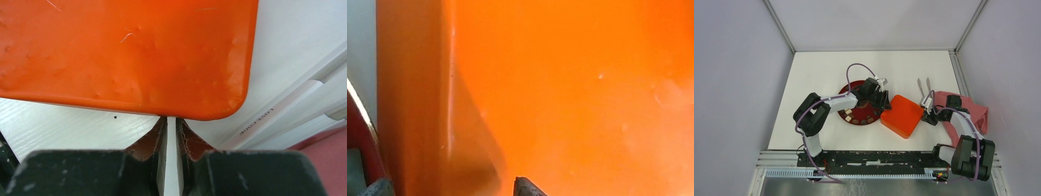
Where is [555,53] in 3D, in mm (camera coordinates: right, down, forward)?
(13, -17, 163)

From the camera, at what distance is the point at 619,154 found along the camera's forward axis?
203mm

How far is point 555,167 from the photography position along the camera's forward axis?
0.172 metres

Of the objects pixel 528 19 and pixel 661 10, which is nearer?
pixel 528 19

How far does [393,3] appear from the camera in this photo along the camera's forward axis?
15.4 cm

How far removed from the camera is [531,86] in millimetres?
156

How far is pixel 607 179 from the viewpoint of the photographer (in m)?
0.199

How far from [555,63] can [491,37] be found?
3.5 centimetres

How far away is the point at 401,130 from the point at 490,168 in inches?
1.58

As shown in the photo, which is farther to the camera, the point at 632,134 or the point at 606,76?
the point at 632,134

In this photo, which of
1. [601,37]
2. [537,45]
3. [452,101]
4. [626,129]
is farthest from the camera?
[626,129]

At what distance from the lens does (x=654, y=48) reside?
208 mm

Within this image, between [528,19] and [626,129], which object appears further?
[626,129]

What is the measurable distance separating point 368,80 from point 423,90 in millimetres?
44

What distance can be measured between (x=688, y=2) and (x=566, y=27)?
8.9 cm

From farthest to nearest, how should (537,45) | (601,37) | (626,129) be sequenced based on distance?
(626,129)
(601,37)
(537,45)

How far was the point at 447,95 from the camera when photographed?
0.131 m

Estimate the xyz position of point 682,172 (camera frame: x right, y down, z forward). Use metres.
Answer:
(0.094, 0.045, 0.244)

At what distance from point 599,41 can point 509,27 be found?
0.052m

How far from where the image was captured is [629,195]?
8.40 inches

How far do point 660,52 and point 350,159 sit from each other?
0.158 metres

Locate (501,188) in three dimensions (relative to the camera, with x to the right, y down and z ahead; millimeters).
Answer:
(-8, 35, 151)

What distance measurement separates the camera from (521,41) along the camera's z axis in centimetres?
14.9
